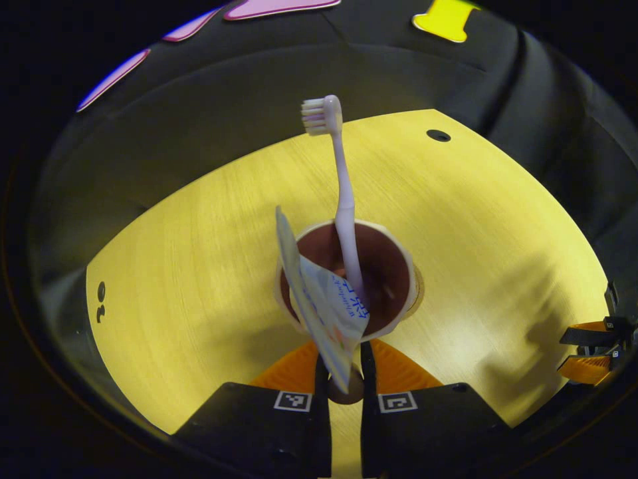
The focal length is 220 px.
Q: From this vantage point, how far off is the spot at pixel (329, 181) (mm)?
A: 314 mm.
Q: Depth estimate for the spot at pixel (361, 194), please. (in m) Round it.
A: Depth: 0.29 m.
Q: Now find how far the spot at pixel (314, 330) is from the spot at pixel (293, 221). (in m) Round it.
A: approx 0.21 m
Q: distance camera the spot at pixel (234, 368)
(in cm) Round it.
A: Looks like 20 cm.
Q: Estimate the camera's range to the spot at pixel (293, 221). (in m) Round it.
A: Somewhere near 0.28 m.
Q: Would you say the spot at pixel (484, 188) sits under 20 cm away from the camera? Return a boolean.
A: False
